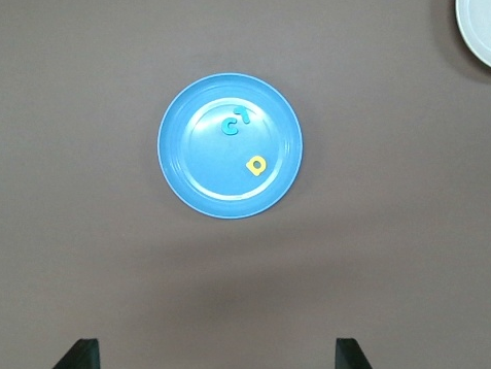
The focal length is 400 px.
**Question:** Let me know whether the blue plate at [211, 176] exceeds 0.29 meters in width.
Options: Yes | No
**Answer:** No

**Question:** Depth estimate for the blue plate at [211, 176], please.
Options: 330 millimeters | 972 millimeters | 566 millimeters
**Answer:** 566 millimeters

